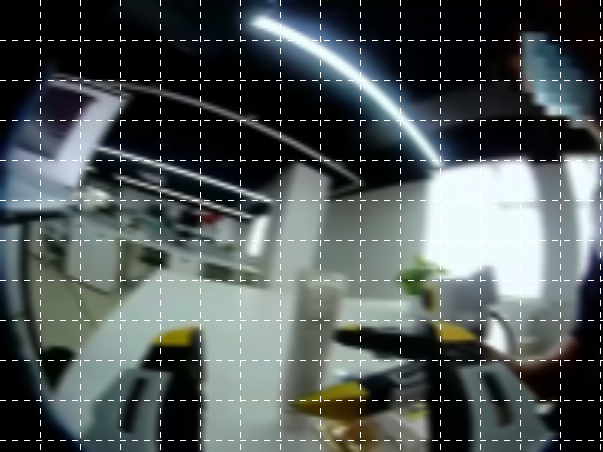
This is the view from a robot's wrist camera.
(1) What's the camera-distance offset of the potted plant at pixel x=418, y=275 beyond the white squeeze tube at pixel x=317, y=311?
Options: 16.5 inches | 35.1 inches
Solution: 35.1 inches
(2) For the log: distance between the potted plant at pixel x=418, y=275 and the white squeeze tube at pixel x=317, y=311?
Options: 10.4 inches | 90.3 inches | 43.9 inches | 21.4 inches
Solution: 43.9 inches
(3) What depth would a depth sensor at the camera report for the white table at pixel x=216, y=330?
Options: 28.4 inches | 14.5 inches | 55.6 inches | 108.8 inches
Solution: 14.5 inches
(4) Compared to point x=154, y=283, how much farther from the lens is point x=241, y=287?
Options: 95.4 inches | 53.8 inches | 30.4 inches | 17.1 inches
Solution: 17.1 inches
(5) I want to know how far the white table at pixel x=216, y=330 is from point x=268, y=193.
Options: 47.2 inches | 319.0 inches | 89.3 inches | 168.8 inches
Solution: 168.8 inches
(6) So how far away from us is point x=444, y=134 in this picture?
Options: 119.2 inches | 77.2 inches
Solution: 77.2 inches
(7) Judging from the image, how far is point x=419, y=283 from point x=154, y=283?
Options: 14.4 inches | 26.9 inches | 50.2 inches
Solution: 50.2 inches
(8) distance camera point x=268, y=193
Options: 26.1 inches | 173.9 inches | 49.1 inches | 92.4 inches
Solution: 173.9 inches
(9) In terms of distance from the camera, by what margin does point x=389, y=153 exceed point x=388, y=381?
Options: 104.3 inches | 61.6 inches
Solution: 104.3 inches
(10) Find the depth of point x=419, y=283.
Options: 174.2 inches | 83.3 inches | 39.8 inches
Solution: 39.8 inches
